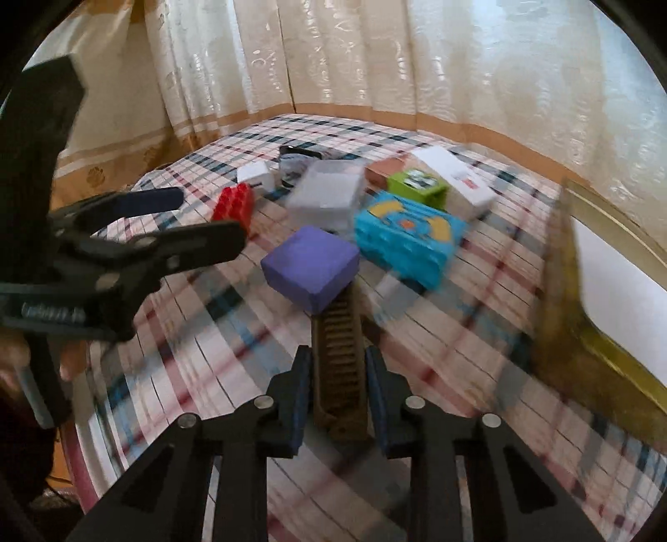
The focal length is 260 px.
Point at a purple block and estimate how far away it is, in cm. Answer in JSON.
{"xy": [311, 268], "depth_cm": 12.4}
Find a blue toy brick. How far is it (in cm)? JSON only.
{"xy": [411, 238], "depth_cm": 14.0}
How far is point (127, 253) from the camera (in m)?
0.064
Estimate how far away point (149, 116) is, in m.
0.694
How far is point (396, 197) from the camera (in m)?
0.166
